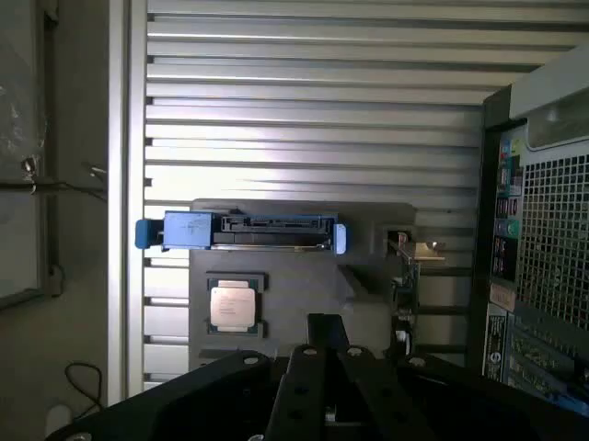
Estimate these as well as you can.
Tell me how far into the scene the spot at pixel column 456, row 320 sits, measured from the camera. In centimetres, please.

36.0 cm

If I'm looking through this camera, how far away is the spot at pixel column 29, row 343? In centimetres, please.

127.5 cm

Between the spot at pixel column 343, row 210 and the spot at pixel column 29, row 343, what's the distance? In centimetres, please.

142.1 cm

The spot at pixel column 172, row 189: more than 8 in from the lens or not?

yes

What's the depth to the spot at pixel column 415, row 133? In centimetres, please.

35.2 cm

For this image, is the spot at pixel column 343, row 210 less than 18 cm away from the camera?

no

